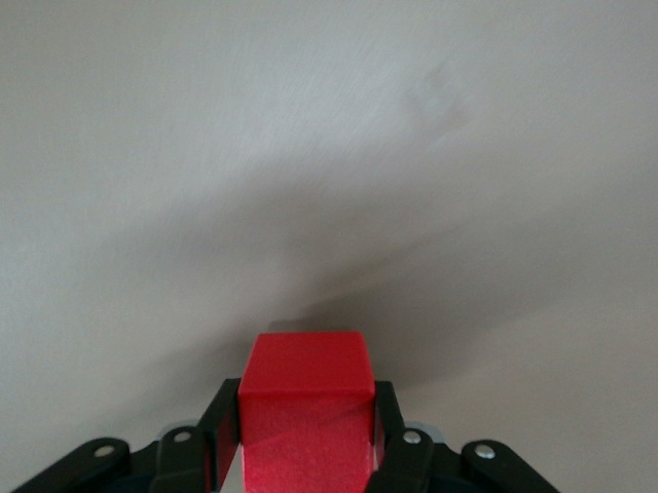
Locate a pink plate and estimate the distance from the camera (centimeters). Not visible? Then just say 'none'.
none

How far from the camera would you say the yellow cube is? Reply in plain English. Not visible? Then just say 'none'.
none

